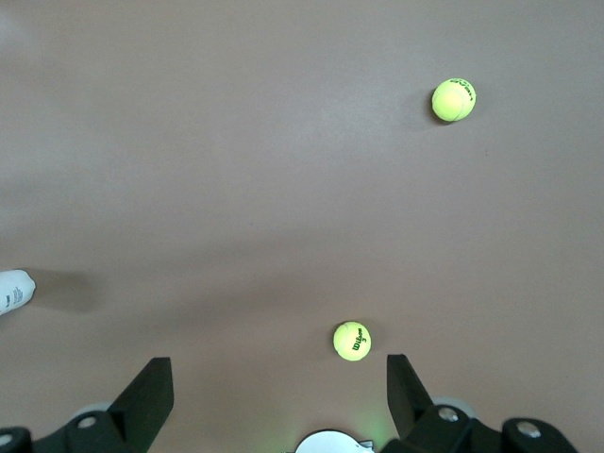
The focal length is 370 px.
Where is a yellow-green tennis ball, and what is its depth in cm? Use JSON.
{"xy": [454, 98], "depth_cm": 57.3}
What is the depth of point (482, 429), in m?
0.105
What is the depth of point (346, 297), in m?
0.687
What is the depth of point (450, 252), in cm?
66.8
